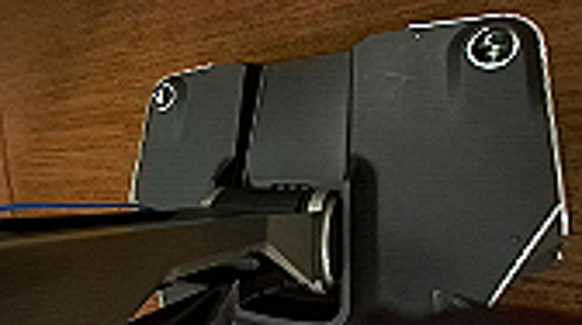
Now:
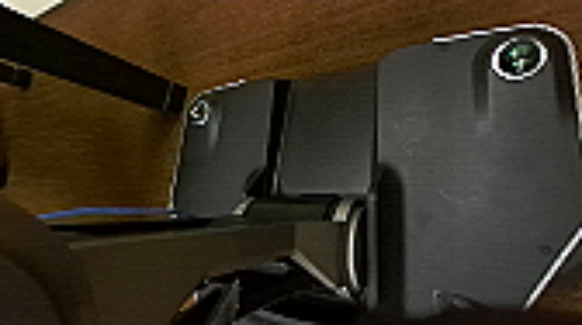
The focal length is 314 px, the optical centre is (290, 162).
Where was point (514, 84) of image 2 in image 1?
[487, 74]
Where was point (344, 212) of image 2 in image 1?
[319, 201]
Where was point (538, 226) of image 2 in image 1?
[508, 216]
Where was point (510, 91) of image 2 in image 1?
[484, 81]
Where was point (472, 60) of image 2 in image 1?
[448, 47]
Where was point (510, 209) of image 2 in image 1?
[481, 199]
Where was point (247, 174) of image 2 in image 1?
[216, 163]
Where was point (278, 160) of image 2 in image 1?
[249, 149]
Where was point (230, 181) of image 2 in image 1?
[197, 171]
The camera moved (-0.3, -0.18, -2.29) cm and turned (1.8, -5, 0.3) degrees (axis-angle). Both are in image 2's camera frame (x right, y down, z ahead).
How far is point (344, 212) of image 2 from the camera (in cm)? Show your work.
Same point in image 1: (319, 201)
Lens distortion: small
Without the rotation = (319, 201) rotated by (-1.8, 5, -0.3) degrees = (347, 211)
Shift in x = 347 − 344 = 3 px, too small to triangulate
Depth ≈ 36.5 cm
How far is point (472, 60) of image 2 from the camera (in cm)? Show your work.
Same point in image 1: (448, 47)
Lens distortion: small
Without the rotation = (448, 47) rotated by (-1.8, 5, -0.3) degrees = (481, 52)
Shift in x = 481 − 472 = 9 px, too small to triangulate
Depth ≈ 41.7 cm
